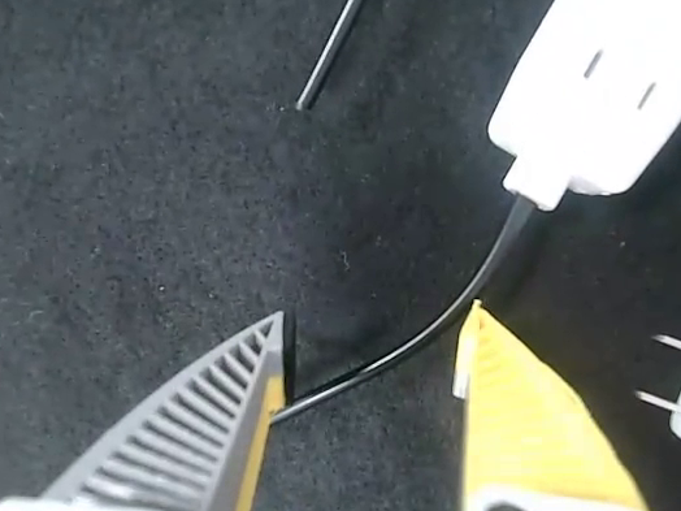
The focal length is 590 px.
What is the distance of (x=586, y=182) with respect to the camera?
117 millimetres

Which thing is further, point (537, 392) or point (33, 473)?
point (33, 473)

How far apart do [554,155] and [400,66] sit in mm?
41

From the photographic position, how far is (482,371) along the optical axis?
0.109 meters

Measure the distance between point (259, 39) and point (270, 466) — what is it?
102mm

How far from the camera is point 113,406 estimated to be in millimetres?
147

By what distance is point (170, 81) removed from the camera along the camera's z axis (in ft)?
0.456

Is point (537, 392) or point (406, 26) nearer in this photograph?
point (537, 392)

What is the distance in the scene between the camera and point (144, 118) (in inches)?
5.53

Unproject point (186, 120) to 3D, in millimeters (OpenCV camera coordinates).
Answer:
(-37, -32, 140)

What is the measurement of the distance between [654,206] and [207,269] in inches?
4.05

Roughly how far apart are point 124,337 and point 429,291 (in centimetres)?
7.6

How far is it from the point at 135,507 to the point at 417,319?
79mm

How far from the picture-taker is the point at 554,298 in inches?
5.38

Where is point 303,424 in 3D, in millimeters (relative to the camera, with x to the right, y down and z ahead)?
(-9, 41, 144)

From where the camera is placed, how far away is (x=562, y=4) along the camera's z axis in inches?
4.44

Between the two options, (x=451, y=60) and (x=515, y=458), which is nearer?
(x=515, y=458)

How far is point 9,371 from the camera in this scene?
149 mm

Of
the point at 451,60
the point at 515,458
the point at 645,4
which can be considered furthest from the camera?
the point at 451,60

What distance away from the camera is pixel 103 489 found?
0.080m

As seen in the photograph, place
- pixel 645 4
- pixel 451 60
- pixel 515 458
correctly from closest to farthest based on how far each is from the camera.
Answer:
pixel 515 458 < pixel 645 4 < pixel 451 60

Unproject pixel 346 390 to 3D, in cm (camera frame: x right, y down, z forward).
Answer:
(0.1, 3.2, 14.2)

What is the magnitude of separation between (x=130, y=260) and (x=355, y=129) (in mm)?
63
